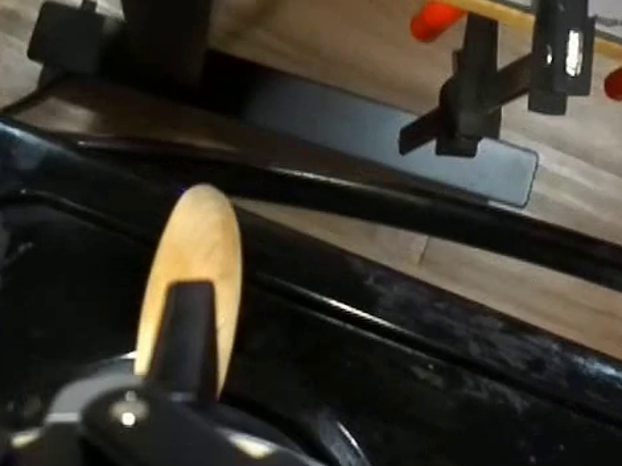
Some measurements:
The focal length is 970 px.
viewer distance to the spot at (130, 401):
5 in
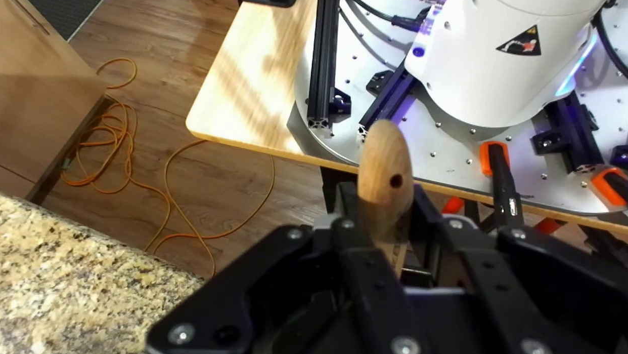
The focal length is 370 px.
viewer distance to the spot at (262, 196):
54 in
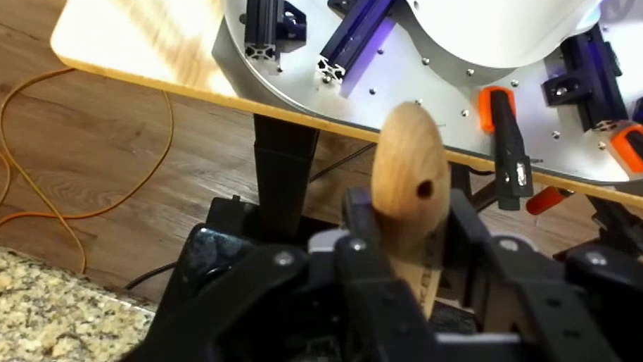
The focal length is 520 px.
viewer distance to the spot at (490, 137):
17 in
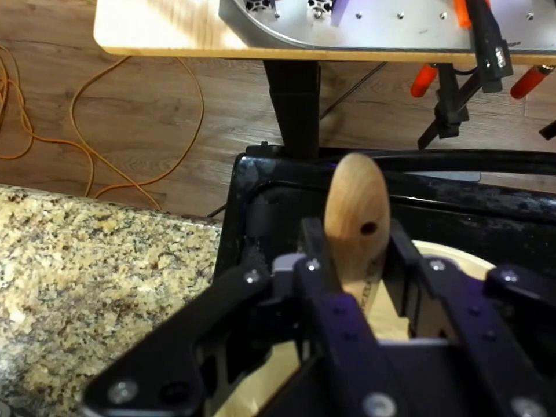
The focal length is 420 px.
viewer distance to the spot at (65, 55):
56 in
